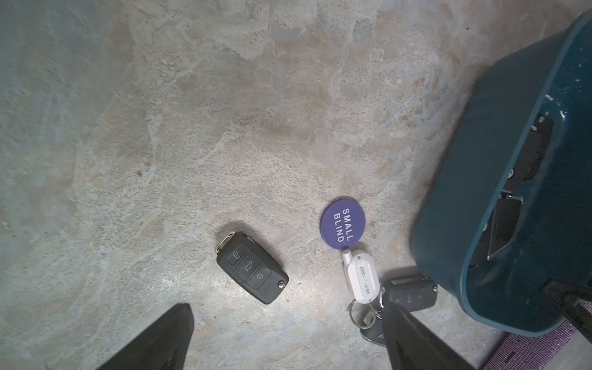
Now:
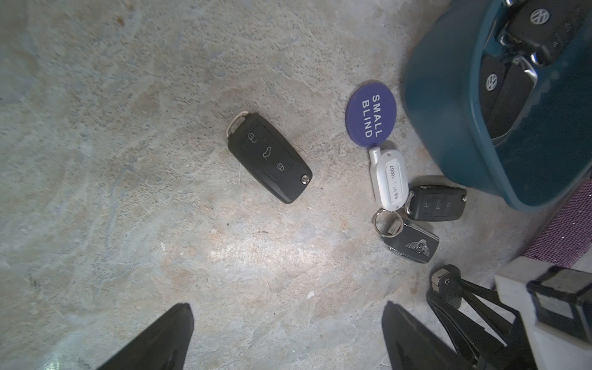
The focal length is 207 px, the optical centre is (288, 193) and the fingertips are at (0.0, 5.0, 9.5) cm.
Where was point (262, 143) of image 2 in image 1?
[245, 258]
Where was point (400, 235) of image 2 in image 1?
[373, 327]
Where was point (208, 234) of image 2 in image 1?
[197, 326]
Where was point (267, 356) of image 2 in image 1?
out of view
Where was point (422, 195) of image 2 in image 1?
[393, 292]
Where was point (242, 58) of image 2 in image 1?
[232, 190]
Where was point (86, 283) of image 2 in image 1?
[90, 369]
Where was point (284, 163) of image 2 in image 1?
[263, 273]
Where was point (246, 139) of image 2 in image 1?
[231, 256]
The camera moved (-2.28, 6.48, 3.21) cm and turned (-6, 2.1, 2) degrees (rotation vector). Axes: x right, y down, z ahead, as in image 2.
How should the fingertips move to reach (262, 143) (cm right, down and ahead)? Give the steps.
Same point in image 1: (245, 258)
Lens distortion: small, but non-square pixels can throw off triangulation
Depth by eye ≈ 13.9 cm
Right of the camera ≈ -1.7 cm
Down from the camera ≈ -3.1 cm
Offset = (right, down, depth) - fingertips = (-1.7, -3.1, 13.9) - (0.0, 5.0, 9.5) = (-1.7, -8.1, 4.4) cm
Would closing now pinch that exact spot? no
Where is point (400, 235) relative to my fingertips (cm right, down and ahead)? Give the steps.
Same point in image 1: (373, 327)
Lens distortion: small, but non-square pixels can throw off triangulation
Depth by eye ≈ 19.7 cm
Right of the camera ≈ 10.7 cm
Down from the camera ≈ 3.8 cm
Offset = (right, down, depth) - fingertips = (10.7, 3.8, 19.7) - (0.0, 5.0, 9.5) = (10.7, -1.2, 10.2) cm
Would closing now pinch that exact spot? no
